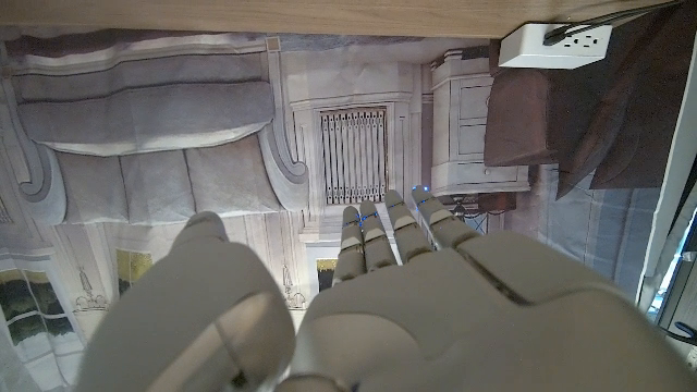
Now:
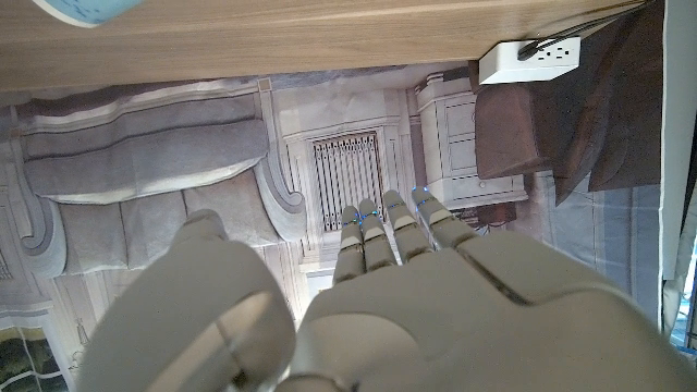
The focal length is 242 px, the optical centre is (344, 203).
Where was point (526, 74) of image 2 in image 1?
[549, 61]
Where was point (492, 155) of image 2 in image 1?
[501, 142]
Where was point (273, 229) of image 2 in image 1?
[275, 197]
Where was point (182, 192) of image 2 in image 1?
[184, 151]
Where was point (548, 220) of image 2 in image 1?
[546, 213]
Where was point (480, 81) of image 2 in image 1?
[500, 63]
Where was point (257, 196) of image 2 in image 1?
[260, 163]
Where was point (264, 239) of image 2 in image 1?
[265, 206]
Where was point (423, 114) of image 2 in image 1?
[436, 93]
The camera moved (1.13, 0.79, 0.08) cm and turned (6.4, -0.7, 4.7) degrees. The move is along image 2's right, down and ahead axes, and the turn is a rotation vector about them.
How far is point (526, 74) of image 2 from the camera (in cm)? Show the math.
Match in image 1: (549, 61)
Lens distortion: small, but non-square pixels can throw off triangulation
Estimated depth ≈ 43.6 cm
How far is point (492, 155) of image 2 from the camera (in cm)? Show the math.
Match in image 1: (501, 142)
Lens distortion: small
Corrected for the turn = (501, 142) rotated by (-6.4, 0.7, -4.7) degrees = (497, 157)
Parallax in x = 497 − 492 = 5 px, too small to triangulate
Estimated depth ≈ 50.1 cm
